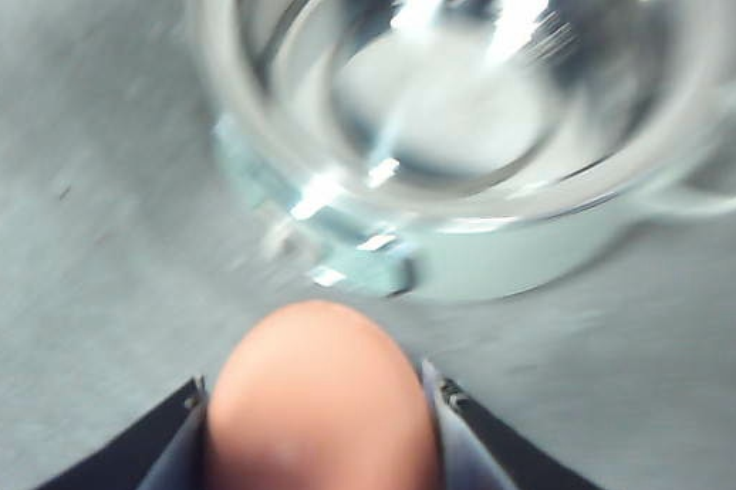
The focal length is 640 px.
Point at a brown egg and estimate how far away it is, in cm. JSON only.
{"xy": [324, 456], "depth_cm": 10.5}
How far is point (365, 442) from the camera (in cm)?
10.8
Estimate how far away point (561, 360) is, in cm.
36.0
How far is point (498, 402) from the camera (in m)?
0.356
